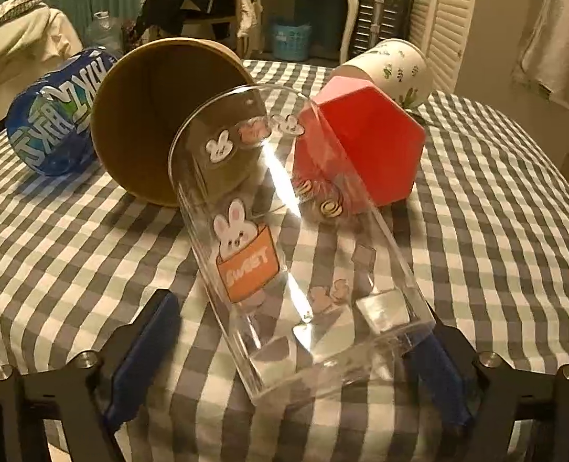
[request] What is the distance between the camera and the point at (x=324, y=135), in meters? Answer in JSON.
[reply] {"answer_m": 0.106}
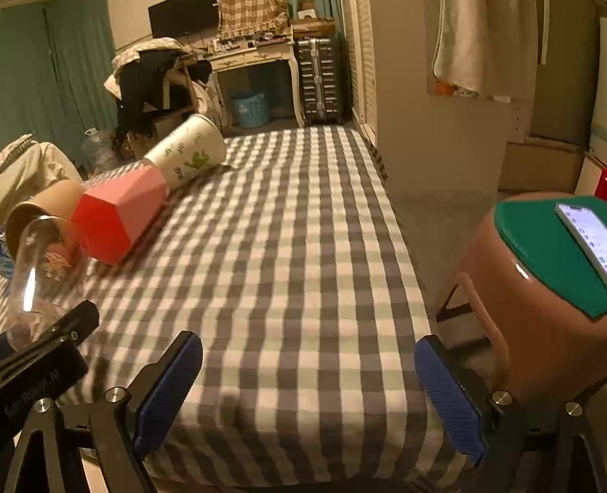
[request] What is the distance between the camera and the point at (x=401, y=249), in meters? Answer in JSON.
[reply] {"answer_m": 0.175}
